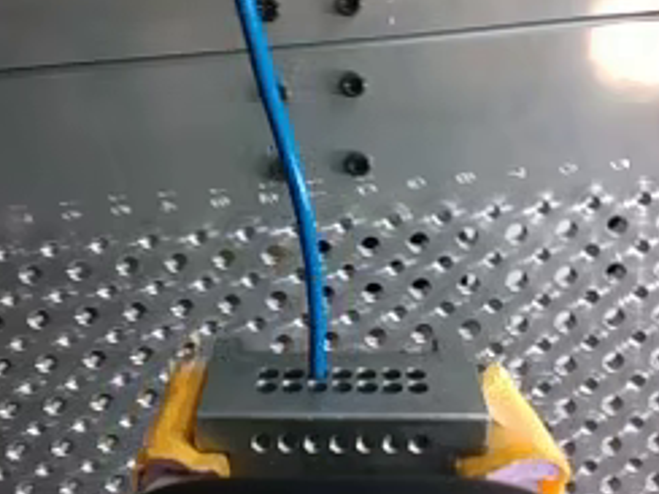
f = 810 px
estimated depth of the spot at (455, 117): 32.0 cm
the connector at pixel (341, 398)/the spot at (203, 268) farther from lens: the spot at (203, 268)
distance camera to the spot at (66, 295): 34.1 cm
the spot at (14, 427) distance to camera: 35.4 cm
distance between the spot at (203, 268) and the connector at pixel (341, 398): 22.5 cm
